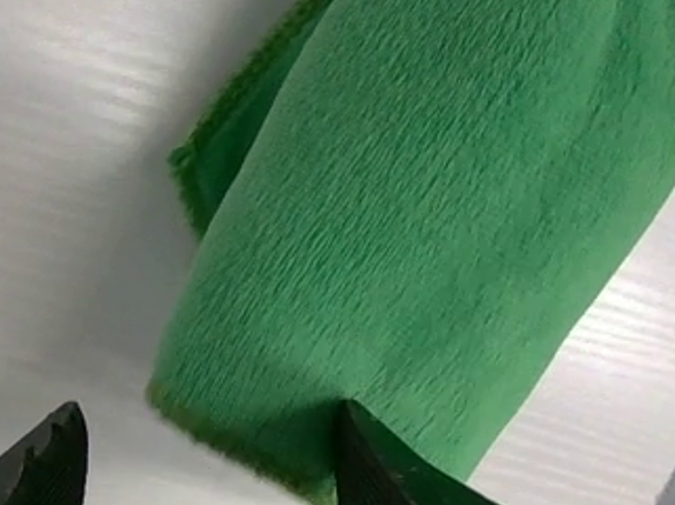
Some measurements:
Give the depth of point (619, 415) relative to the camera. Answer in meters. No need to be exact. around 0.26 m
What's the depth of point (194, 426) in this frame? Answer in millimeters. around 145 mm
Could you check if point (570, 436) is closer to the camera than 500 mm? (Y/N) Y
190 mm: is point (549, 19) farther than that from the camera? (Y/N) N
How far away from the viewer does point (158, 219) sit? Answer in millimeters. around 186 mm
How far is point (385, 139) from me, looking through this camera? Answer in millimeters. around 142 mm
